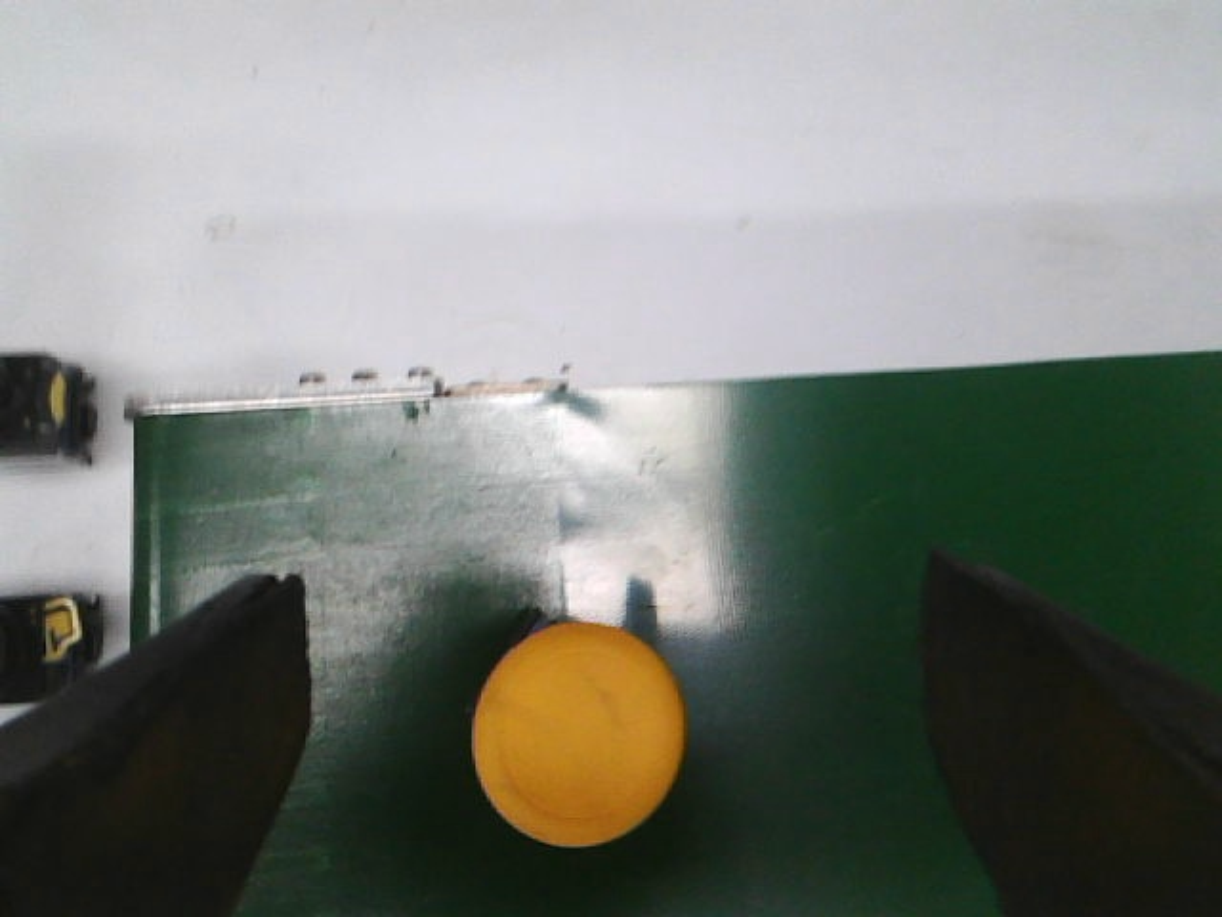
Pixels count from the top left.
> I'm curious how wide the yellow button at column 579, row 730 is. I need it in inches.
Approximately 1.4 in
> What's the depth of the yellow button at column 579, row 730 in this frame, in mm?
Approximately 156 mm
